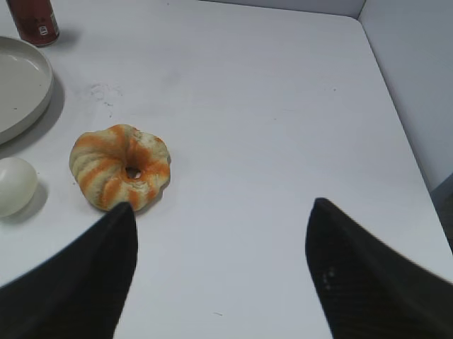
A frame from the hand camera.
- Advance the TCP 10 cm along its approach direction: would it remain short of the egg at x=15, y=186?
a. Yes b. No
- a. Yes
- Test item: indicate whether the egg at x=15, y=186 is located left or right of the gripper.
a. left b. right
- a. left
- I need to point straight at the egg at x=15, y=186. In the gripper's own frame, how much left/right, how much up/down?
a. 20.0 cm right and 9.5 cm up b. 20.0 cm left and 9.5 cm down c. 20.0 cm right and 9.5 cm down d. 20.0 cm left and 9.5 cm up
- b. 20.0 cm left and 9.5 cm down
